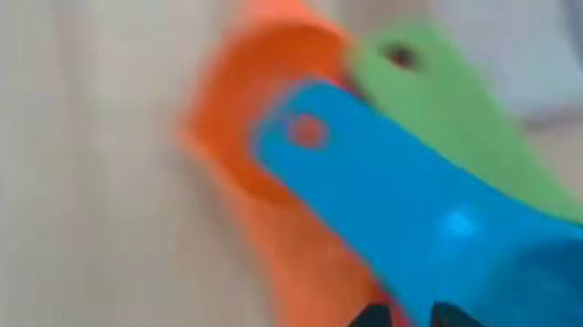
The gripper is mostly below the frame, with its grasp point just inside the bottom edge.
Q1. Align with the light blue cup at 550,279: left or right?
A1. Right!

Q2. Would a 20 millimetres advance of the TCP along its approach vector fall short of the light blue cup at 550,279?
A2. yes

